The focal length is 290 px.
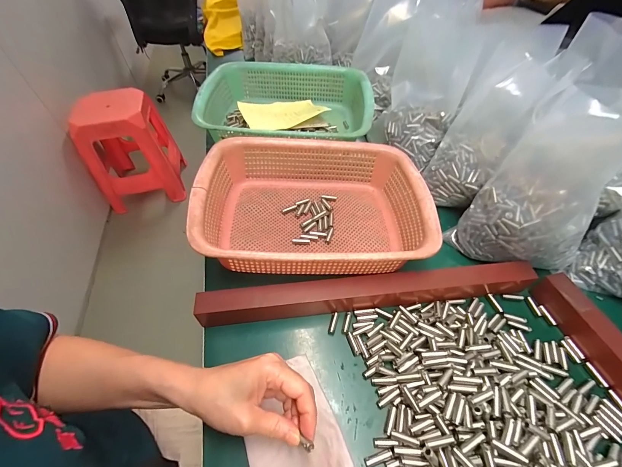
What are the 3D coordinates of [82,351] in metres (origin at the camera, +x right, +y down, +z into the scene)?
(-0.226, 0.116, 0.286)

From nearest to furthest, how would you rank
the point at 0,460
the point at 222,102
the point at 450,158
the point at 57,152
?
the point at 0,460
the point at 450,158
the point at 222,102
the point at 57,152

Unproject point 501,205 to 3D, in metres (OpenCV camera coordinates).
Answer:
(0.227, -0.033, 0.344)

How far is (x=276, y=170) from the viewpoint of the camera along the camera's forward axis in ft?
1.525

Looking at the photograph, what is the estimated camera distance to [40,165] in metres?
1.238

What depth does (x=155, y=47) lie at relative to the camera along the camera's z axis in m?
1.820

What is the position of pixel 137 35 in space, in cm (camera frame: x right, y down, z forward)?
(-101.7, -116.5, 169.7)

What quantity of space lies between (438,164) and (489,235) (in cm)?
13.5

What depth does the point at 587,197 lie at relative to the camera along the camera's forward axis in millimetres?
313

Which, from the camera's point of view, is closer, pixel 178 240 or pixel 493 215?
pixel 493 215

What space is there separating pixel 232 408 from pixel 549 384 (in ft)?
1.044

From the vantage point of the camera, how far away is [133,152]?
1.545 meters

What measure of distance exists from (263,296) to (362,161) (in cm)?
27.0

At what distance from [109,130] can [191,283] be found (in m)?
0.791

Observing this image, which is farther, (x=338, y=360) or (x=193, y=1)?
(x=193, y=1)

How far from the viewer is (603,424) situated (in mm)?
275

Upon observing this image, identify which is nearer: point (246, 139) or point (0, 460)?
point (0, 460)

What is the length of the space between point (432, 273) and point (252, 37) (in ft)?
2.611

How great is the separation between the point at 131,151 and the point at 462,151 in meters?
1.664

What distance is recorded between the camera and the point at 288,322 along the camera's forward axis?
0.343 m

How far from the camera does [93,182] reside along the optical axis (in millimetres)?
1319

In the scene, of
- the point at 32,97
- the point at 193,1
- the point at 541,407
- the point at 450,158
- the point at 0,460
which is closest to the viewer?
the point at 0,460

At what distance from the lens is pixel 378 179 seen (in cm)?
47.8
